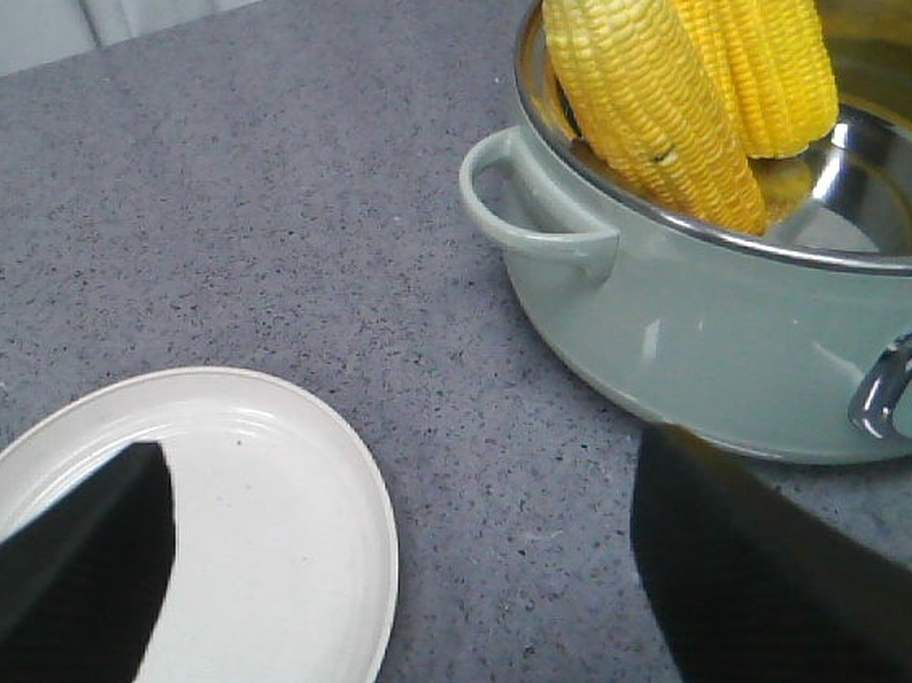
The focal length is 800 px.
- Sorting detections by x descending, would the corn come after or before an object sitting exactly at the image centre?
= before
- Judged from the camera's view, is the sentence 'the corn is not on the gripper's left' true or false?
= true
- Is the white plate at 279,608 lost if only the right half of the frame is kept?
= yes
